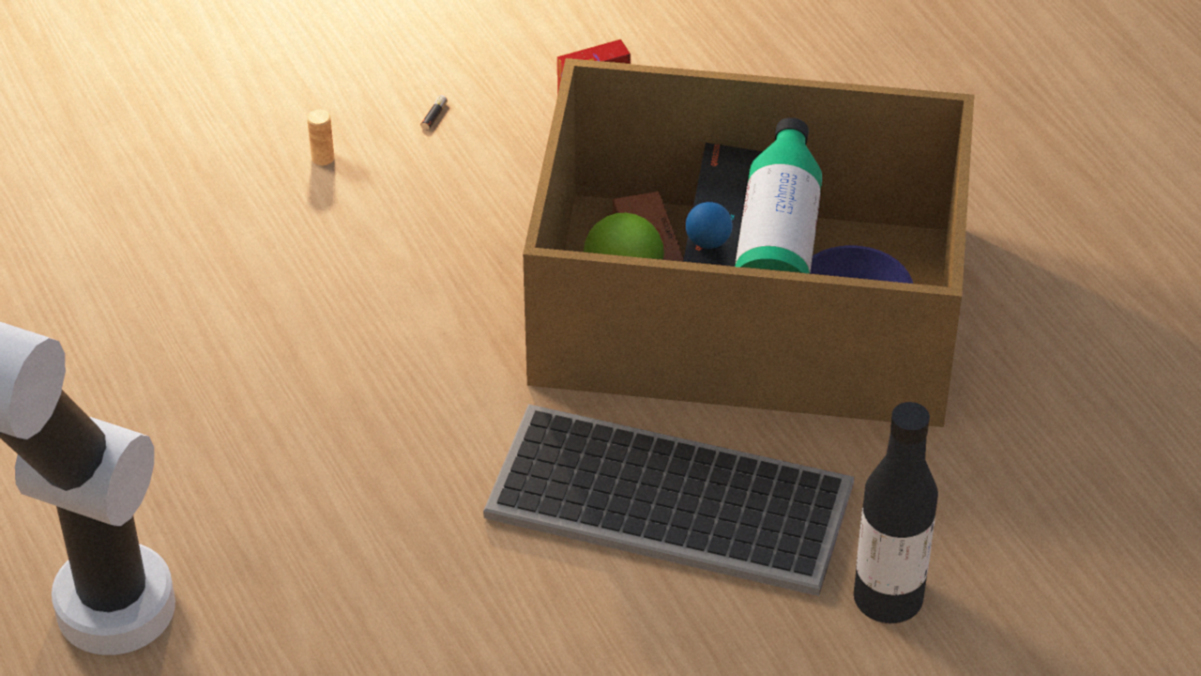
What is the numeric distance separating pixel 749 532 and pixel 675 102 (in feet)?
1.447

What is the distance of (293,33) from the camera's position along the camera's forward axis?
281.2 cm

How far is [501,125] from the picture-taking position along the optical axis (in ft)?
8.909

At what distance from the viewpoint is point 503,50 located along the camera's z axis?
9.166 ft

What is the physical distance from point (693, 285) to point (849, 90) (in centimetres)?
27.7

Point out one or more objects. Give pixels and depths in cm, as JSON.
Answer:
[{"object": "bottle", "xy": [897, 523], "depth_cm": 219.2}, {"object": "ball", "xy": [708, 225], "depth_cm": 241.0}]

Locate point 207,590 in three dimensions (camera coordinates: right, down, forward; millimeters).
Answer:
(-336, 215, 2315)

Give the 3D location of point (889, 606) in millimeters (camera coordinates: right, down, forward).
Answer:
(243, 225, 2272)

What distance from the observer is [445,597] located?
7.575ft

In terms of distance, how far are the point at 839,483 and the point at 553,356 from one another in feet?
0.932

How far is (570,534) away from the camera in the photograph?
2347 mm

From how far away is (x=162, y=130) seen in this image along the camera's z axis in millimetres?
2711

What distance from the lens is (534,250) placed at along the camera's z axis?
7.724ft

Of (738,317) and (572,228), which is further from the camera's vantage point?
(572,228)

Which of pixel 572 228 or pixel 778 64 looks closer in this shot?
pixel 572 228

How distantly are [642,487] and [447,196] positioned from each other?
42.8cm

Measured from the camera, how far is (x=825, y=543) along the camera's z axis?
2.331 meters

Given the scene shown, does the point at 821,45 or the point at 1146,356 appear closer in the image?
the point at 1146,356
